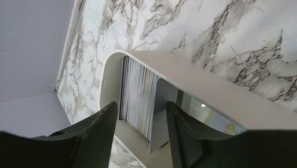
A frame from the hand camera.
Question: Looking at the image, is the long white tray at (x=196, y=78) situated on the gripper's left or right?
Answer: Right.

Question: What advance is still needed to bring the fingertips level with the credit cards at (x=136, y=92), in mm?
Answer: 17 mm.

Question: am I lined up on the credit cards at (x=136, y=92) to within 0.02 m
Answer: Yes.

